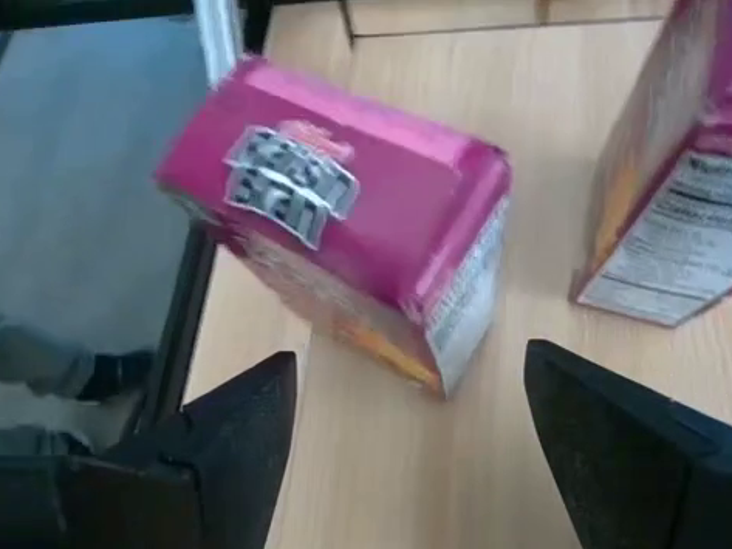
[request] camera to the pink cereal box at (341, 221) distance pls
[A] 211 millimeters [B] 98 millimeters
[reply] [B]
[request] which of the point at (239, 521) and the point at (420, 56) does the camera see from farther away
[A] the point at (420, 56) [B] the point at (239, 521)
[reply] [A]
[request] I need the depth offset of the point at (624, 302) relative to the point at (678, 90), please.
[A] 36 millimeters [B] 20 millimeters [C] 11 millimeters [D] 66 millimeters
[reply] [D]
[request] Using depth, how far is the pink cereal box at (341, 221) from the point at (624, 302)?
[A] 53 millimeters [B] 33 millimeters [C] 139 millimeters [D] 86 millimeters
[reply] [C]
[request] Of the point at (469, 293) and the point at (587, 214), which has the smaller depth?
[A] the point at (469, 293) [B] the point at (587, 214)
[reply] [A]
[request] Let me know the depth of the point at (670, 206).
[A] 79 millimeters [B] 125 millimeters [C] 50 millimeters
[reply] [B]
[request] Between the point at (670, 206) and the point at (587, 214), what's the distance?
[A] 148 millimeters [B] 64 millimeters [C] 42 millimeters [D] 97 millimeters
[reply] [D]
